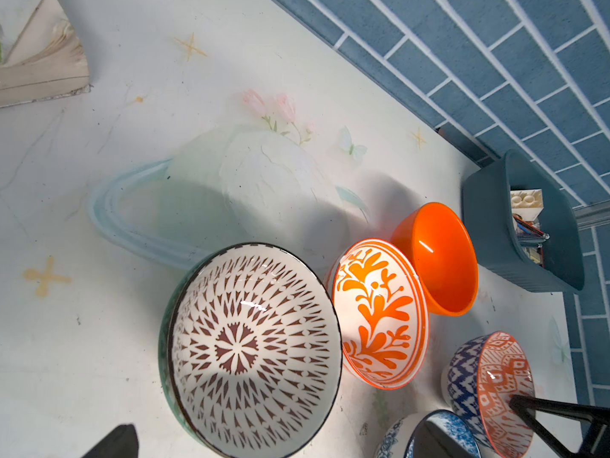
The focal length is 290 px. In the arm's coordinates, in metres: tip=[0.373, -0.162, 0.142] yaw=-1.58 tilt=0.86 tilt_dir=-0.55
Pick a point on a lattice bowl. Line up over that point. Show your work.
Lattice bowl: pixel (250, 357)
Going straight down, the gripper lands at: (197, 388)
Offset right in the picture ≈ 0.043 m
Offset up in the picture ≈ 0.013 m
Picture right, in the arm's axes = (cos(yaw), sin(yaw)) = (cos(-1.58), sin(-1.58)) = (-0.009, -1.000)
Picture up, in the arm's axes = (-sin(yaw), cos(yaw)) = (1.000, -0.009)
Move = offset right * picture right + offset up * picture up = 0.043 * (-0.009, -1.000) + 0.013 * (1.000, -0.009) = (0.013, -0.043) m
Target = tip + move = (0.373, -0.162) + (0.013, -0.043) = (0.386, -0.205) m
Distance to move = sqrt(0.013^2 + (-0.043)^2) = 0.045 m
Lined up before the move (within 0.02 m)? 0.045 >= 0.02, so no
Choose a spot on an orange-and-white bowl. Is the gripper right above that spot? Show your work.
Orange-and-white bowl: pixel (372, 281)
Going straight down, the gripper lands at: (197, 388)
Offset right in the picture ≈ 0.167 m
Offset up in the picture ≈ 0.076 m
Picture right, in the arm's axes = (cos(yaw), sin(yaw)) = (cos(-1.58), sin(-1.58)) = (-0.009, -1.000)
Picture up, in the arm's axes = (-sin(yaw), cos(yaw)) = (1.000, -0.009)
Move = offset right * picture right + offset up * picture up = 0.167 * (-0.009, -1.000) + 0.076 * (1.000, -0.009) = (0.074, -0.168) m
Target = tip + move = (0.373, -0.162) + (0.074, -0.168) = (0.447, -0.330) m
Distance to move = sqrt(0.074^2 + (-0.168)^2) = 0.184 m
Lined up (within 0.02 m)? 0.184 >= 0.02, so no
